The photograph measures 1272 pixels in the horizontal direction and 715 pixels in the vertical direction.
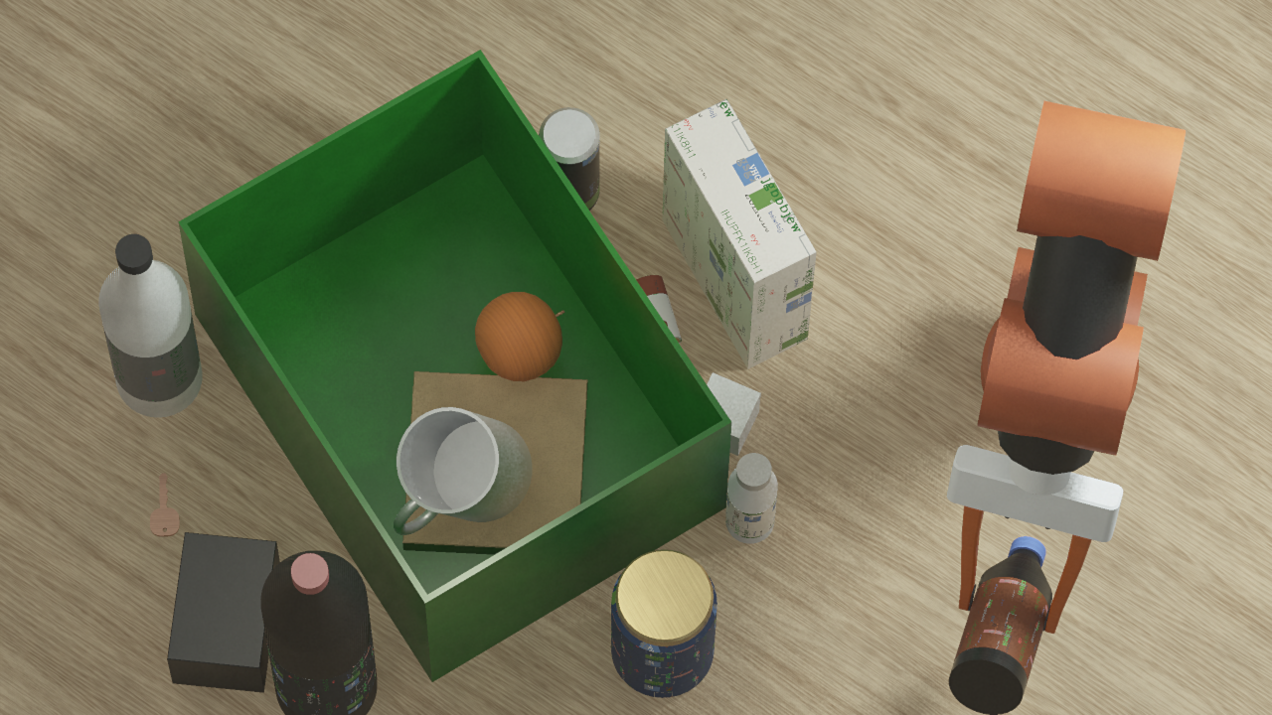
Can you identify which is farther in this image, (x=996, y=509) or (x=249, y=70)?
(x=249, y=70)

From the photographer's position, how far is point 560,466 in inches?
196.40

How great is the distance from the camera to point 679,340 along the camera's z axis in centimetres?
503.7

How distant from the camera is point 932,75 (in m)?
5.15

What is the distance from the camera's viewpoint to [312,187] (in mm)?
4948

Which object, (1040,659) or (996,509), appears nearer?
(996,509)

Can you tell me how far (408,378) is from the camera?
503.9cm

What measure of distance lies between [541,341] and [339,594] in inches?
15.06

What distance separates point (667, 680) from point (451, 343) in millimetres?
380

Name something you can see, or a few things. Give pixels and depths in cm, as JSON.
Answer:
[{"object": "box", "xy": [737, 233], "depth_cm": 486.6}, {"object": "bottle", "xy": [149, 332], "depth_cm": 484.6}]

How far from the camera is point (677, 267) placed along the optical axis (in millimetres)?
5081

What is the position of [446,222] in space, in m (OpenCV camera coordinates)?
(-0.168, -0.119, 5.091)

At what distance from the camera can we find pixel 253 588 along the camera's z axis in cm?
489.9

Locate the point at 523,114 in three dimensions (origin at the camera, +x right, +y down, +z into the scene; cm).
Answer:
(-9.6, -20.7, 489.3)

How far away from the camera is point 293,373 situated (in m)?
5.04

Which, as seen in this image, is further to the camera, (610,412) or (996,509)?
(610,412)

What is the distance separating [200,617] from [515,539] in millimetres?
284

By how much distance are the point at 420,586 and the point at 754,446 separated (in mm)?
412
